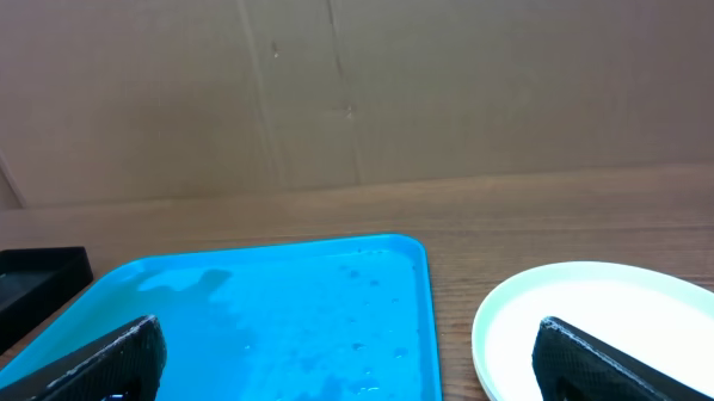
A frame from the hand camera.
sensor-to-point at [281, 162] distance: 685 mm
depth at the point at [44, 245]: 664 mm
the point at [407, 141] vs the point at [577, 393] nearer: the point at [577, 393]
less depth (the point at [466, 133] vs the point at [166, 162]): the point at [466, 133]
